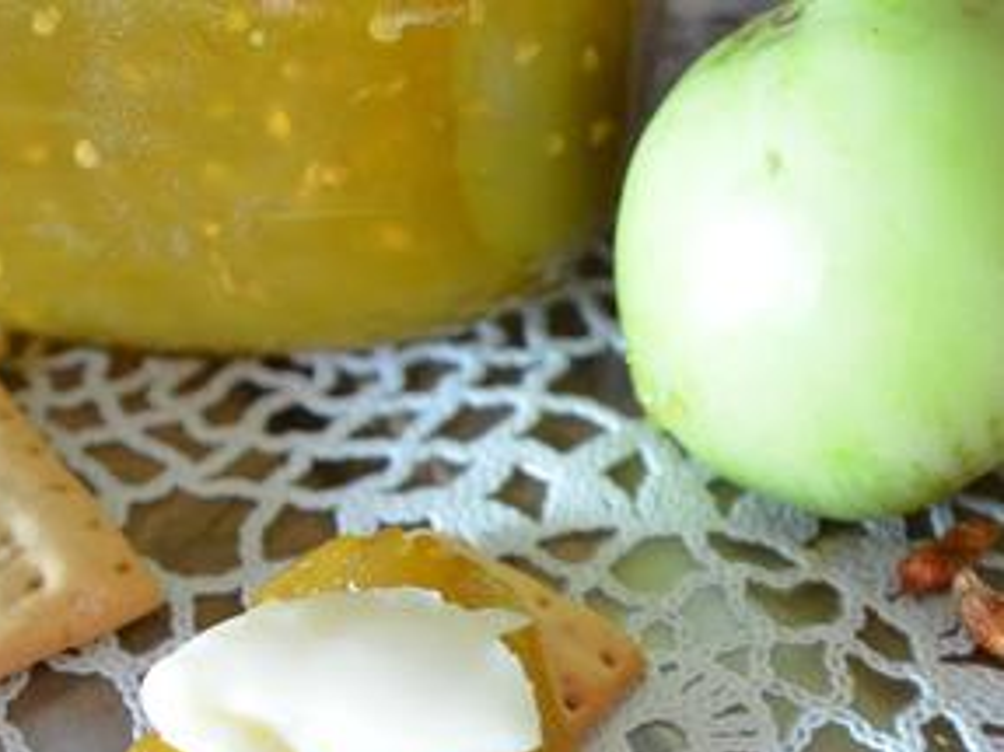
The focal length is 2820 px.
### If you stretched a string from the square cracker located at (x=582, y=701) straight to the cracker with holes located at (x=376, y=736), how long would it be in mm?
Best guess: 33 mm.

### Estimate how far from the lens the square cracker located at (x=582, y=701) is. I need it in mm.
316 mm.

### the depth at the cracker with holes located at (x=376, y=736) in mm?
293 mm from the camera.

